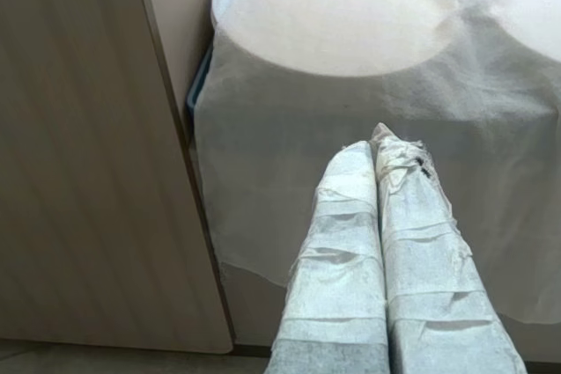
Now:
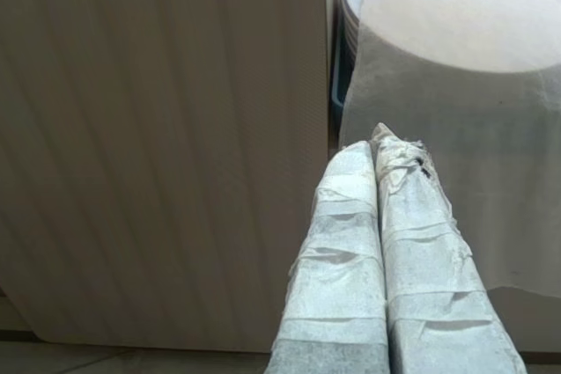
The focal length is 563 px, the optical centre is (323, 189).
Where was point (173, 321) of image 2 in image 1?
[76, 317]
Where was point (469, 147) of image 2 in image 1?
[322, 150]
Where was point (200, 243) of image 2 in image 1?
[83, 240]
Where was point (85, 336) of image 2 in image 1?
out of view
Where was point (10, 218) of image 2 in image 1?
out of view
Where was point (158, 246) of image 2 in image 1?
[44, 243]
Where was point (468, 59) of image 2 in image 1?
[315, 63]
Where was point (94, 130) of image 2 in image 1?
out of view
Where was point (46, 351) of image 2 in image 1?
out of view
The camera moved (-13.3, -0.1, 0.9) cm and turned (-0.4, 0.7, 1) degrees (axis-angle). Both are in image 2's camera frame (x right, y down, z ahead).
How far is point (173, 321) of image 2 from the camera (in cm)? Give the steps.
Match in image 1: (76, 317)
Lens distortion: small
Without the rotation = (76, 317) rotated by (0.4, -0.7, -1) degrees = (70, 318)
Disparity in x = 70 - 173 = -103 px
Pixels from centre = 70 - 323 = -253 px
Depth = (focal length * move right - pixels from centre * move ahead) / disparity = (563 * (-13.3) - (-253) * 0.9) / (-103) = (-7487.9 - (-227.7)) / (-103) = -7260.2 / (-103) = 70.5 cm
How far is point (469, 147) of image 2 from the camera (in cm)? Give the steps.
Match in image 1: (322, 150)
Lens distortion: small
Without the rotation = (322, 150) rotated by (0.4, -0.7, -1) degrees = (314, 146)
Disparity in x = 314 - 469 = -155 px
Pixels from centre = 314 - 323 = -9 px
Depth = (focal length * move right - pixels from centre * move ahead) / disparity = (563 * (-13.3) - (-9) * 0.9) / (-155) = (-7487.9 - (-8.1)) / (-155) = -7479.8 / (-155) = 48.3 cm
